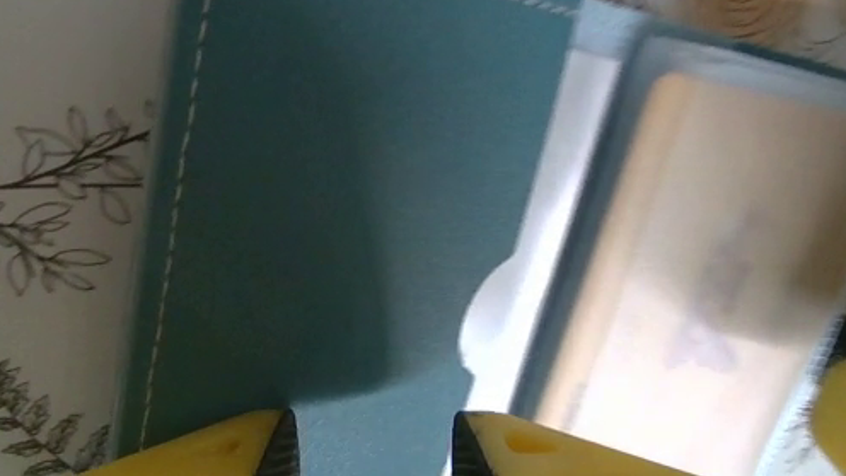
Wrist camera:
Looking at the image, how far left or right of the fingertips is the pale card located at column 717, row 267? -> right by 0.060 m
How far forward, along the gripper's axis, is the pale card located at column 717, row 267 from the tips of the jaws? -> about 0.030 m
